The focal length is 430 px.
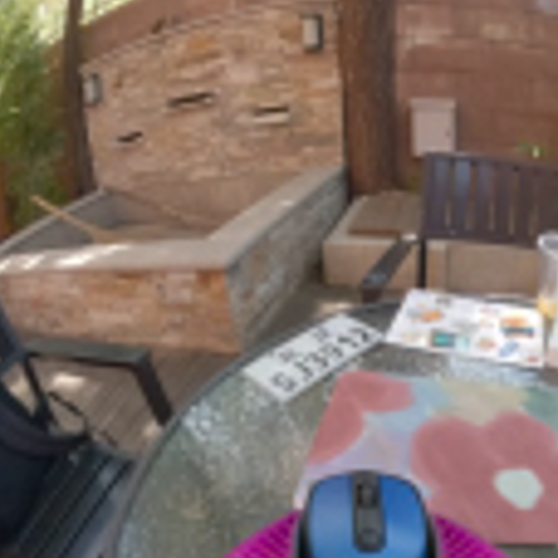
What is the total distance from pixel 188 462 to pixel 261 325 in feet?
5.283

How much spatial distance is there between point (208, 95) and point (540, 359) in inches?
133.42

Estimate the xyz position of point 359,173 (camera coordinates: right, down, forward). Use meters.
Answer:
(0.562, -0.790, 3.067)

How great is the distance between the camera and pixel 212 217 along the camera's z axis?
373.3 centimetres

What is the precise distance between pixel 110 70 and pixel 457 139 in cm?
316.7

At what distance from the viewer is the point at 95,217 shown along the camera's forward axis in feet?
12.750

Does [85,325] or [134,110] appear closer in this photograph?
[85,325]

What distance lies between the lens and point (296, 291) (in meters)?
2.352

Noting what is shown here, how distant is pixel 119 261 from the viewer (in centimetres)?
191.1

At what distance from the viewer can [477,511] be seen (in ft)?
0.951

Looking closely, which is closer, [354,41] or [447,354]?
[447,354]

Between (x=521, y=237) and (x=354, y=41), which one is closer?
(x=521, y=237)

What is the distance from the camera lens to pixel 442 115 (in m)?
2.796

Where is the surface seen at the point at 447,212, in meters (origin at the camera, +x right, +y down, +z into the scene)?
(0.475, -0.205, 1.165)

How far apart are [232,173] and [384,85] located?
139.2 cm

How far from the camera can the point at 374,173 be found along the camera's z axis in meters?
3.020

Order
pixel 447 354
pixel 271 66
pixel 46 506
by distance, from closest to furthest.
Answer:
pixel 447 354
pixel 46 506
pixel 271 66

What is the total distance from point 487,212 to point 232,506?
1084 millimetres

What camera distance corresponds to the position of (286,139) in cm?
321.8

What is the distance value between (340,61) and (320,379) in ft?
9.335

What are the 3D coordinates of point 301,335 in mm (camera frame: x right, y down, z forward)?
(29, 75, 578)

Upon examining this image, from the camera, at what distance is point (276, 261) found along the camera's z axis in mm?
2127

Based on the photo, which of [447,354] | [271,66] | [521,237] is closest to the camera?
[447,354]
